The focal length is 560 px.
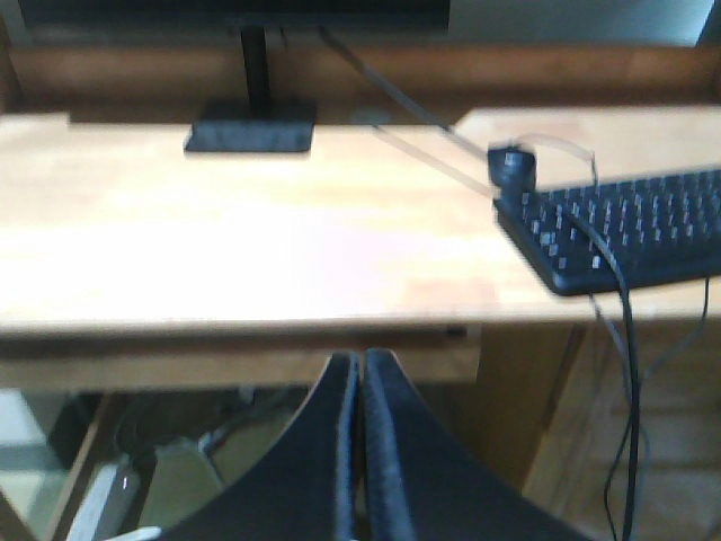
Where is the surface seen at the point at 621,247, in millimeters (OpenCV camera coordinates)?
(259, -5, 566)

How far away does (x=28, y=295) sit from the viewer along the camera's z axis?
0.54 m

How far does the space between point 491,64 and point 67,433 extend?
1106 mm

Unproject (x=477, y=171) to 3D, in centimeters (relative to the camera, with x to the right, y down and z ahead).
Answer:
(15.1, -10.6, 74.1)

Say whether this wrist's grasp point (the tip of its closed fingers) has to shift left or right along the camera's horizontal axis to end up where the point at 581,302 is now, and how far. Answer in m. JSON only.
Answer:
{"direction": "right", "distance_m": 0.210}

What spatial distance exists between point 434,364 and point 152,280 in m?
0.30

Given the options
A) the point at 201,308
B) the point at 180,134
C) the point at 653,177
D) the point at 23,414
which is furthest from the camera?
the point at 23,414

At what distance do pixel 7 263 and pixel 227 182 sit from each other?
25.3 cm

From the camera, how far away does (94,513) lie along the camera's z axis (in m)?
1.10

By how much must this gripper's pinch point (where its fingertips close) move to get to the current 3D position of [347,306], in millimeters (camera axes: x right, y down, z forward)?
(-14, 21, 413)

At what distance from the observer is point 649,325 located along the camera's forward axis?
547 mm

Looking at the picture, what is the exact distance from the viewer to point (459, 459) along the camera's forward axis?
0.08 metres

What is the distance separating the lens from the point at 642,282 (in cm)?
55.0

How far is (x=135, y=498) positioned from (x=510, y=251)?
3.202ft

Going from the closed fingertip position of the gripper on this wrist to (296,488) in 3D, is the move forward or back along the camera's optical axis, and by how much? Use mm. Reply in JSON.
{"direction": "back", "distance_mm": 51}

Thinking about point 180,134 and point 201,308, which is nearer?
point 201,308

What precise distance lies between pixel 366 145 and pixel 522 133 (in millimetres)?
234

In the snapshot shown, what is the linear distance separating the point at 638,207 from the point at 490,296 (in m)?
0.21

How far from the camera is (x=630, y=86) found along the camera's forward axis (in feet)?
3.17

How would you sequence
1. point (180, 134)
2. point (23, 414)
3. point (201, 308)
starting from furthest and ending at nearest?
point (23, 414) → point (180, 134) → point (201, 308)

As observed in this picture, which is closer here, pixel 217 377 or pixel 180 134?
pixel 217 377

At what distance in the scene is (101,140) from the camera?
0.80 meters

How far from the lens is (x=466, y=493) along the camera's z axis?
68mm

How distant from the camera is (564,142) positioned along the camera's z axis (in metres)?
0.81

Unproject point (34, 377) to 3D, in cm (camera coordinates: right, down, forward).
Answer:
(-33.1, 12.6, 57.1)

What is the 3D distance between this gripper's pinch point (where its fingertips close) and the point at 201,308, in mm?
435
